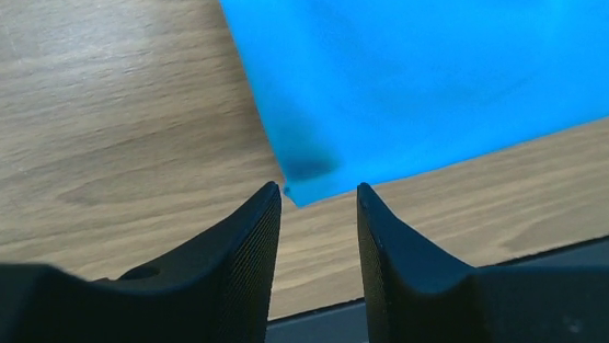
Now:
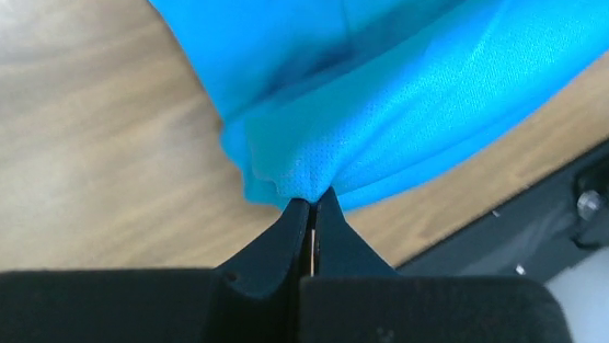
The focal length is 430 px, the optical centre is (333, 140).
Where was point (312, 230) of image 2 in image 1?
on the gripper
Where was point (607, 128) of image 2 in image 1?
out of view
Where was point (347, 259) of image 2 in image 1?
on the gripper
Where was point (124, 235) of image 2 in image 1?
[75, 149]
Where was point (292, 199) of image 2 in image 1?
on the gripper
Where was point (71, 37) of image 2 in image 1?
out of view
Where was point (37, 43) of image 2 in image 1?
out of view
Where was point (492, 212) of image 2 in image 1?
out of view
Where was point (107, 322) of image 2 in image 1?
on the gripper
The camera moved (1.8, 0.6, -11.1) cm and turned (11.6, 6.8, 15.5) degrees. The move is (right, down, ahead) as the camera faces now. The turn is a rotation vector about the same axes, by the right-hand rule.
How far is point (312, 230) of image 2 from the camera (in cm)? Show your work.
In image 1: it moves with the camera, so can't triangulate
Estimated depth ≈ 10.5 cm
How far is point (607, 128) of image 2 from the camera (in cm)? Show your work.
In image 1: out of view, so can't triangulate
Estimated depth ≈ 41.8 cm
